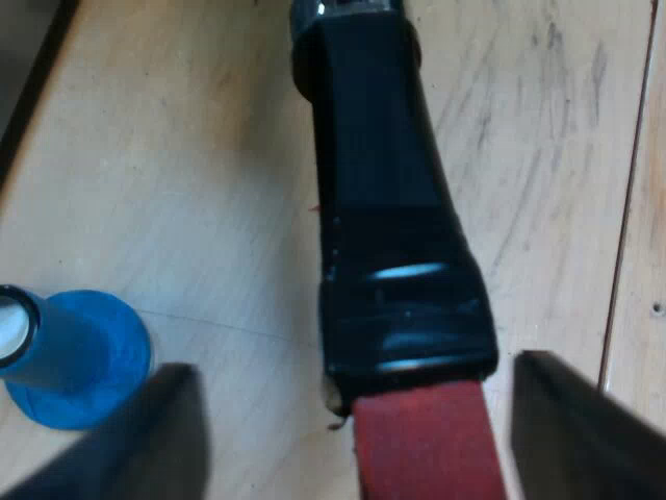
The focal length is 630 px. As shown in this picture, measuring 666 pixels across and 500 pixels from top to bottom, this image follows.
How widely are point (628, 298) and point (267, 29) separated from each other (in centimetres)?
19.0

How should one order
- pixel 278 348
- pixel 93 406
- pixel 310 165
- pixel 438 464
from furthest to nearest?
1. pixel 310 165
2. pixel 278 348
3. pixel 93 406
4. pixel 438 464

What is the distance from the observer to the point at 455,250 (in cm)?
9.7

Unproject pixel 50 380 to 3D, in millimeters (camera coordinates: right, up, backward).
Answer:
(-89, -35, -196)

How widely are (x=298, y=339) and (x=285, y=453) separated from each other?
0.042m

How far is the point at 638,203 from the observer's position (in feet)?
0.860

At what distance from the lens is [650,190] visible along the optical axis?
264 mm

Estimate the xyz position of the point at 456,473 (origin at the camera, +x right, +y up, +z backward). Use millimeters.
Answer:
(16, -28, -86)

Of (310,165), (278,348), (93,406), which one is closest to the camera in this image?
(93,406)

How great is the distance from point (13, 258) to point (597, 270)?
0.231 meters

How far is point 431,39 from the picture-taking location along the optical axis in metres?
0.284

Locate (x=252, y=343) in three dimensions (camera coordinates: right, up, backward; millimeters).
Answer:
(-34, -30, -243)

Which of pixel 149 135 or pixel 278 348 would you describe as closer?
pixel 278 348

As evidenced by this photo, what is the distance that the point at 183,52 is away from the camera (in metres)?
0.278

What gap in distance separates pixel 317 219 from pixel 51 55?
134 millimetres

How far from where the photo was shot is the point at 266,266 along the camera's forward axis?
0.252 metres

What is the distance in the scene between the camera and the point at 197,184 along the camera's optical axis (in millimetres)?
261

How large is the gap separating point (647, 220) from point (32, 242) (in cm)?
24.7

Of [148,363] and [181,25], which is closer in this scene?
[148,363]

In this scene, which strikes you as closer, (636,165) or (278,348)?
(278,348)

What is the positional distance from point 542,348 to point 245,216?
0.129m

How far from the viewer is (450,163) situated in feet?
0.874

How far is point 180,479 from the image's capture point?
0.104 metres
